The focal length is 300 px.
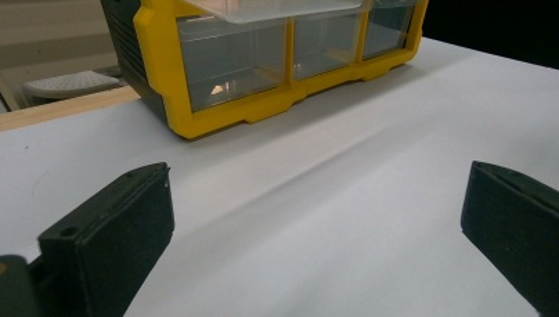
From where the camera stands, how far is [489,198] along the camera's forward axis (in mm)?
72

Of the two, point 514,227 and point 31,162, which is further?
point 31,162

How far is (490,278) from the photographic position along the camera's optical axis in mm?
175

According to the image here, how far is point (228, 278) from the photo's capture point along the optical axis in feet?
0.568

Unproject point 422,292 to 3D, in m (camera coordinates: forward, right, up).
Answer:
(0.167, 0.081, -0.076)

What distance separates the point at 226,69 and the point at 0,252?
0.678 ft

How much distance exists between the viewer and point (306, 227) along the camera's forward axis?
20.4 centimetres

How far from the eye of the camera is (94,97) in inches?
15.57

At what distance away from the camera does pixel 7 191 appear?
0.747ft

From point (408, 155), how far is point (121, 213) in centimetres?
25.8

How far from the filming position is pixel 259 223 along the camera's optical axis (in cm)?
20.7

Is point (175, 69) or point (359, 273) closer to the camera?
point (359, 273)

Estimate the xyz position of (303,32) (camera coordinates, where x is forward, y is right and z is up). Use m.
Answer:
(0.318, 0.026, 0.134)

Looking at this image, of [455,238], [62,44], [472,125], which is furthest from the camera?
[62,44]

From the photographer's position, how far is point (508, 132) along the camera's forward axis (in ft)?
1.023

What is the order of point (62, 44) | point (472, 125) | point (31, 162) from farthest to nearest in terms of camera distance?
point (62, 44) → point (472, 125) → point (31, 162)

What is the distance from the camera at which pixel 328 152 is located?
275 millimetres

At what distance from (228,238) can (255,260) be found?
0.024 metres

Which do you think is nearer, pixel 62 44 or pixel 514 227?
pixel 514 227

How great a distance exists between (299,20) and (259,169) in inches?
6.47

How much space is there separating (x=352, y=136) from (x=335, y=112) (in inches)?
2.00

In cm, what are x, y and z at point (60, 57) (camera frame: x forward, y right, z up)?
(111.0, -80.7, 37.2)

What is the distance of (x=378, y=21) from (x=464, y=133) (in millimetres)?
187
